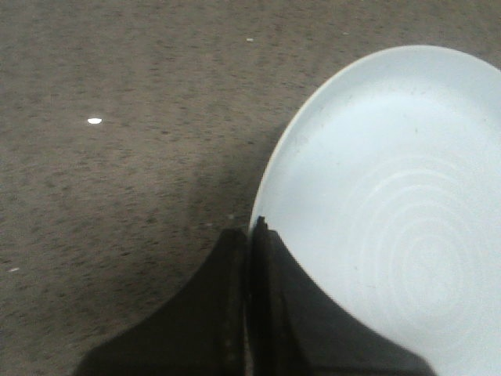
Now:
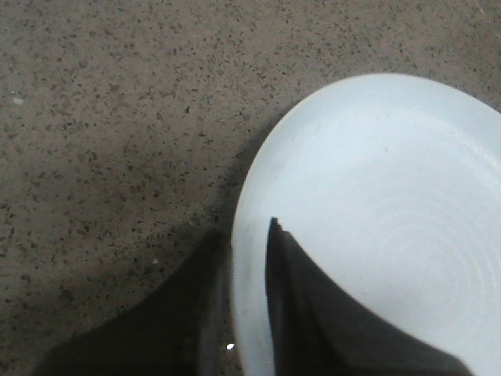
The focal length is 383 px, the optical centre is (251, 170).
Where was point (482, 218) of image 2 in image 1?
out of view
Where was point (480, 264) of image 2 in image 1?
out of view
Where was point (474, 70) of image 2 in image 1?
out of view
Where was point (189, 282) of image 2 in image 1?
on the gripper
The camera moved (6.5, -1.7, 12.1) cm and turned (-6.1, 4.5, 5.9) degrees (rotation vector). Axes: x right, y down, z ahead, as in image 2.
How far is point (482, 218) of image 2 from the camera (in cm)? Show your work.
In image 1: out of view, so can't triangulate
Estimated depth ≈ 19.1 cm
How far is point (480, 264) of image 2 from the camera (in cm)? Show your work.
In image 1: out of view, so can't triangulate
Estimated depth ≈ 18.2 cm
